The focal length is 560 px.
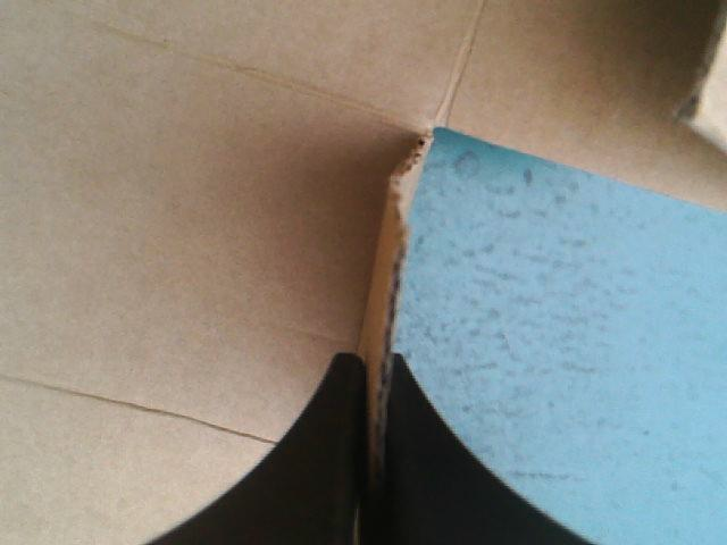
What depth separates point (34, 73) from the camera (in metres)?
0.16

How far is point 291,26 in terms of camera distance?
0.17 m

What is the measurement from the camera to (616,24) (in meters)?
0.19

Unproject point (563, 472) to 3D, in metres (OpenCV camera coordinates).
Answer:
(0.082, 0.092, 0.230)

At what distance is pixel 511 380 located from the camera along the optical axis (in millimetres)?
215

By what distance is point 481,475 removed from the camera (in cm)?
7.6

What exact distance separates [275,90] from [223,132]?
21mm

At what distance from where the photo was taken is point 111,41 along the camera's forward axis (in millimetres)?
161

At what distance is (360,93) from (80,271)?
0.10m

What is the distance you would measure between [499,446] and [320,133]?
0.455 feet

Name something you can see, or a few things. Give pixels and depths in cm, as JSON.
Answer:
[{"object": "teal-green table cover", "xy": [568, 319], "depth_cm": 21.5}]

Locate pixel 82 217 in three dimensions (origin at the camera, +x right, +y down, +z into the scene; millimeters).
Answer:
(-84, -9, 170)

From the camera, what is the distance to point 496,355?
212 millimetres

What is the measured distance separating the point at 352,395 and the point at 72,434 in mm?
132

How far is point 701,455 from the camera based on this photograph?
0.25m
